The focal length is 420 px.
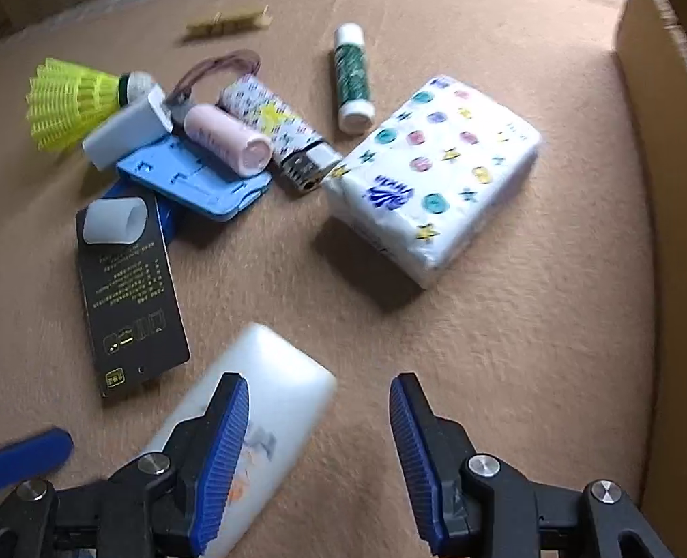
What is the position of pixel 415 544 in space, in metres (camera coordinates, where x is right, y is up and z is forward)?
(0.027, -0.094, 0.126)

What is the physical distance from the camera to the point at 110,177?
212 mm

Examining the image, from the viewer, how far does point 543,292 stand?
149 millimetres

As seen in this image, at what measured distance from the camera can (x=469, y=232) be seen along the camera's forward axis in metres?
0.14

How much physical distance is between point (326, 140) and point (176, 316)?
0.344 feet

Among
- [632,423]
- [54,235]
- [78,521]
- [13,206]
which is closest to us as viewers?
[78,521]

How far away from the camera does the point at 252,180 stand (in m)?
0.18

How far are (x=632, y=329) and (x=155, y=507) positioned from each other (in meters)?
0.17

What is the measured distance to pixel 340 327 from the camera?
0.522ft

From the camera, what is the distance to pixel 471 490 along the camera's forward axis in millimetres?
73

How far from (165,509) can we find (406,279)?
120 mm

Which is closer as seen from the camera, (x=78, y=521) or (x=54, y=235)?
(x=78, y=521)

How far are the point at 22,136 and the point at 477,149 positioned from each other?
1.110ft

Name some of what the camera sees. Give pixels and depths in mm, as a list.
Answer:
- small white roll (114, 223): 167 mm
- tube (275, 383): 137 mm
- black card pack (132, 308): 163 mm
- tissue pack (439, 172): 142 mm
- yellow shuttlecock (70, 104): 196 mm

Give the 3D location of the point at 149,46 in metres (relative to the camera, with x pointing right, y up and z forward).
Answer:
(-0.142, 0.174, 0.254)

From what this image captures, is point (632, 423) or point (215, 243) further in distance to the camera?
point (215, 243)

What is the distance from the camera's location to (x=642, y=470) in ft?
0.39

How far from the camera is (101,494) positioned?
0.07m
